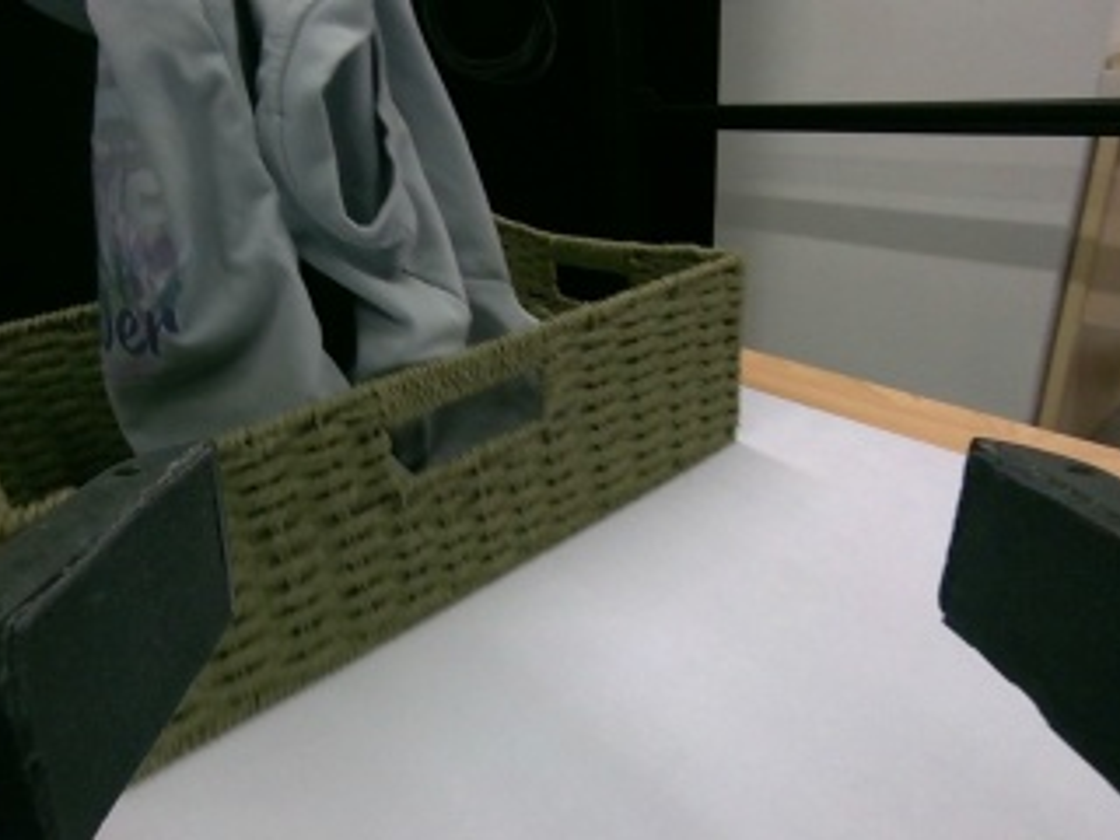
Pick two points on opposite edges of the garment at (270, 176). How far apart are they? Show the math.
Real size ≈ 14.8 cm
Endpoints: (98, 238), (451, 113)
Size in the image = √((451 − 98)² + (238 − 113)²) = 374 px
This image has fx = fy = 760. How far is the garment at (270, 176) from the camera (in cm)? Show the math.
Depth = focal length × real size / size in the image = 760 × 14.8 / 374 = 30.1 cm
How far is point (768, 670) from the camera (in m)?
0.30
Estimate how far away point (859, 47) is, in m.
1.38
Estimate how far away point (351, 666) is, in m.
0.33
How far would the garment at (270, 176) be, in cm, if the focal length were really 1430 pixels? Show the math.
Depth = focal length × real size / size in the image = 1430 × 14.8 / 374 = 56.6 cm
